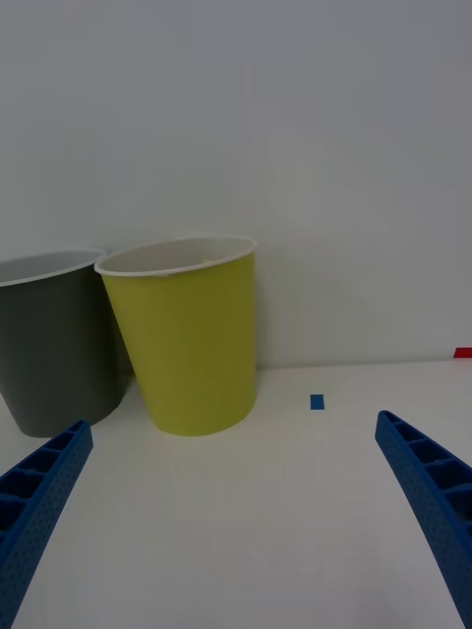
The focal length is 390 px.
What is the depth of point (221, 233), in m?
0.569
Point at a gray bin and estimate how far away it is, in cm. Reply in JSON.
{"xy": [54, 340], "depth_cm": 47.4}
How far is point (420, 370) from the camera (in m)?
0.593
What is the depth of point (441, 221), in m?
0.528
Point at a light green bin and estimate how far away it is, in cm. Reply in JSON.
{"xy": [193, 334], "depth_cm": 43.8}
